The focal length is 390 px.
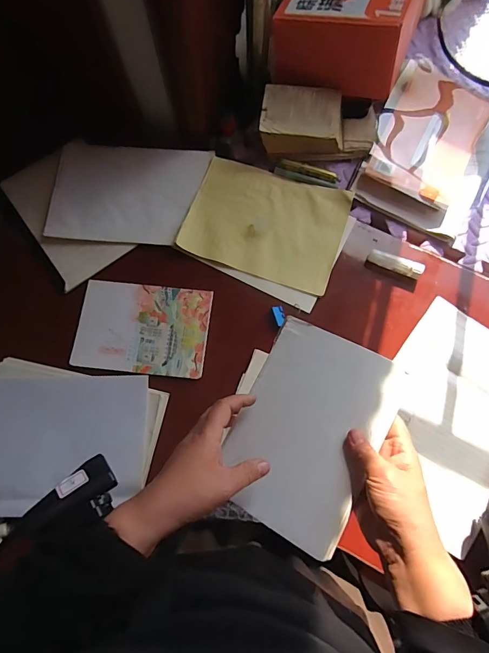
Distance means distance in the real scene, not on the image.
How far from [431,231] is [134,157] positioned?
53.5 centimetres

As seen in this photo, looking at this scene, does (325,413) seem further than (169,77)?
No

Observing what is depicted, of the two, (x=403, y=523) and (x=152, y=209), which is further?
(x=152, y=209)

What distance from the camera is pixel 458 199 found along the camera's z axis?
2.100ft

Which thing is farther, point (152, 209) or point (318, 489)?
point (152, 209)

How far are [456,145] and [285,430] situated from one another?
55.6cm

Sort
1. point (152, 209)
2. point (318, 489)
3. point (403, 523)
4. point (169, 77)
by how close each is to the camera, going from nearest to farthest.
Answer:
point (403, 523) → point (318, 489) → point (169, 77) → point (152, 209)

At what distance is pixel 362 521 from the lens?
36.7 centimetres

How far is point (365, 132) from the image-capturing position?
674 mm

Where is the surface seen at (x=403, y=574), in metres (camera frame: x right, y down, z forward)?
(0.134, 0.209, 0.326)

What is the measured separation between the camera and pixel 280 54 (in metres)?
0.650

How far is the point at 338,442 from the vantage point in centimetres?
39.9

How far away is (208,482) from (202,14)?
0.609m

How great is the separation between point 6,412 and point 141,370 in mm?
199

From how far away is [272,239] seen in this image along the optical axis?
64.1 cm

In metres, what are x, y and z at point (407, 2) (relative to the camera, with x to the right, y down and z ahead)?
(0.237, -0.471, 0.558)

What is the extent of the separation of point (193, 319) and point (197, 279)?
6.8cm

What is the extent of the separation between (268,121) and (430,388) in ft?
1.617

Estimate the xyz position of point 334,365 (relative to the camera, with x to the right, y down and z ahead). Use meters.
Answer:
(0.098, 0.042, 0.418)

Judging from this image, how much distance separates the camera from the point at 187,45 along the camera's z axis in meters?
0.553

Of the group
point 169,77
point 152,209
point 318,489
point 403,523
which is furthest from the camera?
point 152,209

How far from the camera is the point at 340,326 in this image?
602 millimetres

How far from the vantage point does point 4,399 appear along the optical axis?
562mm
